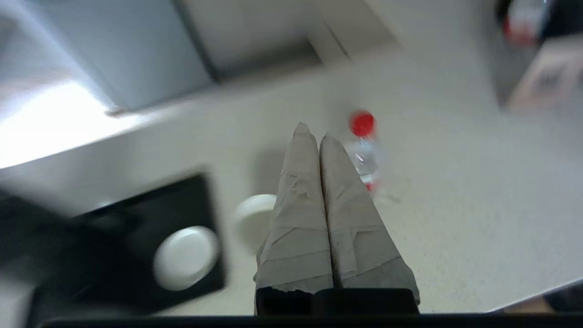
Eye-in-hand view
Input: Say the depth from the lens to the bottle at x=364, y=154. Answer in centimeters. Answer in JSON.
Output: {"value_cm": 39.9}
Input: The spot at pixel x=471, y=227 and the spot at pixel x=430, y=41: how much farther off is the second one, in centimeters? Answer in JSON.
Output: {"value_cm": 23.4}
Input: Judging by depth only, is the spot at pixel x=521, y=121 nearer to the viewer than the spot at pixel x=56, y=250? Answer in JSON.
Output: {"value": false}
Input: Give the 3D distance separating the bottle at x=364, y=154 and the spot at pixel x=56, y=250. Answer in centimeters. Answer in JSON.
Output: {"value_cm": 49.1}
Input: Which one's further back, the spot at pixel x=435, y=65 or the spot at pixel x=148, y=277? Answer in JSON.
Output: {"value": "spot at pixel x=435, y=65"}
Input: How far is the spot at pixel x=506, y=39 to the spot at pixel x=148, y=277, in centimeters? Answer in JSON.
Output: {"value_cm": 83.1}
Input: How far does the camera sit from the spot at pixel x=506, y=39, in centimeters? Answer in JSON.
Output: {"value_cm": 60.3}
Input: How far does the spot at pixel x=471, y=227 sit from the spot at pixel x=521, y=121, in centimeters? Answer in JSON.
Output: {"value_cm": 25.2}
